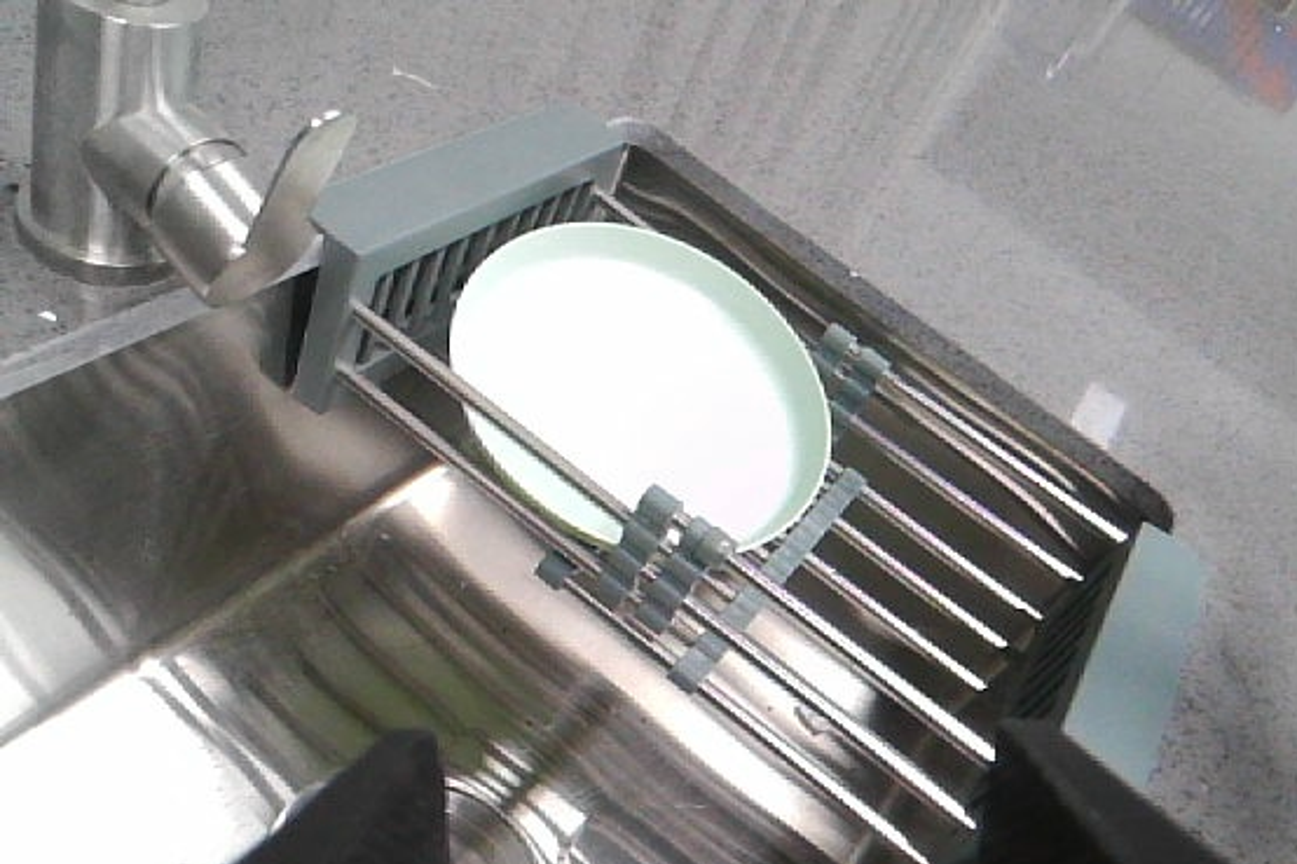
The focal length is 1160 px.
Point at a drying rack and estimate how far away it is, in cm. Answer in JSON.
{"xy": [918, 602], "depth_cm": 58.9}
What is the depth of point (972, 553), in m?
0.598
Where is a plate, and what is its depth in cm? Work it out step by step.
Position in the image: (605, 333)
Edges: (501, 249), (813, 493)
Size in the image = √((813 - 501)² + (493 - 249)²) = 396 px
True size ≈ 18.5 cm
Depth = focal length · true size / size in the image = 1160 · 18.5 / 396 = 54.2 cm
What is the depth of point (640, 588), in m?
0.470
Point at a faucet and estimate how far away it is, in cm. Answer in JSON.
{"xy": [136, 193], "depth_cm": 35.6}
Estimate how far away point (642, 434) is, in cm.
54.5
